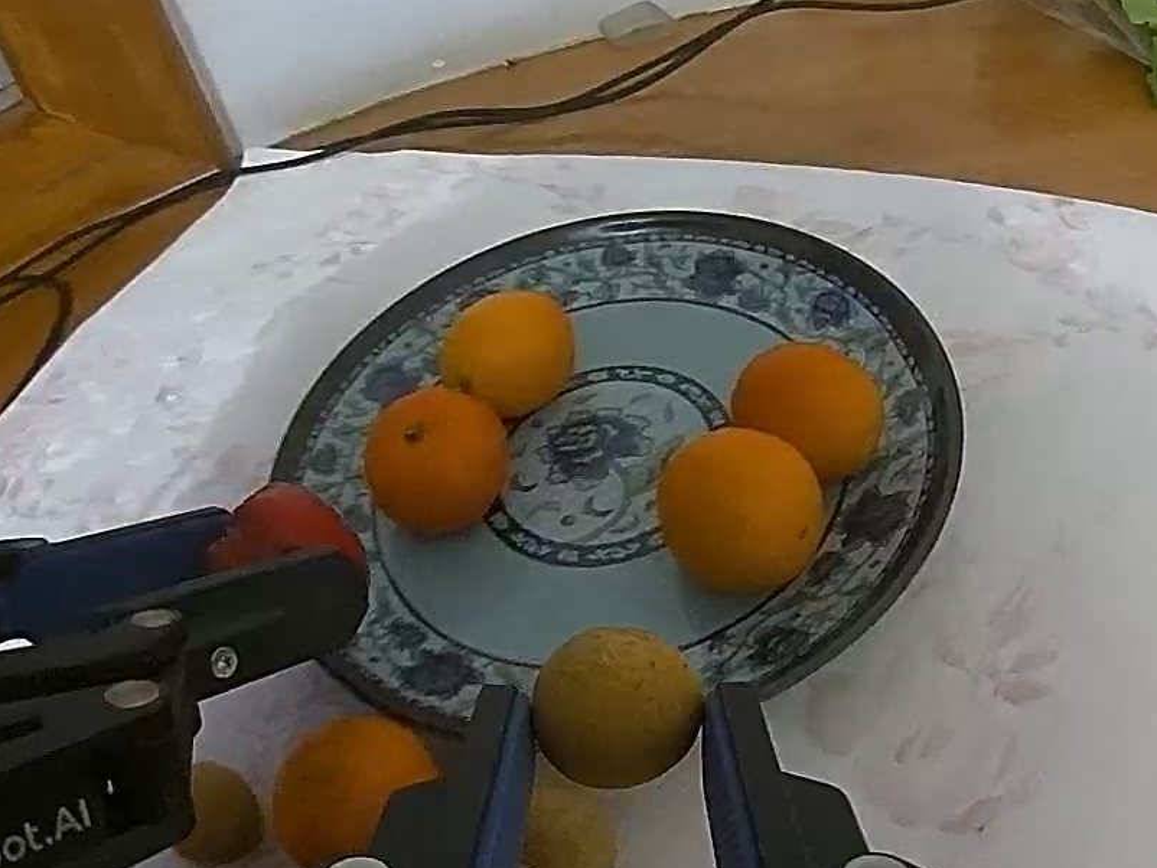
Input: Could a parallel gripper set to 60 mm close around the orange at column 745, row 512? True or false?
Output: True
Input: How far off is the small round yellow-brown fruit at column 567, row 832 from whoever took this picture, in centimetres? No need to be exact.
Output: 15 cm
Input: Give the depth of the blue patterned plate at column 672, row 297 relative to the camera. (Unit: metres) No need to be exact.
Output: 0.26 m
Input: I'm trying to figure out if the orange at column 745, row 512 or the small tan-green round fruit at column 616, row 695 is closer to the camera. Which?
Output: The small tan-green round fruit
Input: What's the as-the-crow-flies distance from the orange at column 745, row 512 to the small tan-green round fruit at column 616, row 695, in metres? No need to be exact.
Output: 0.07 m
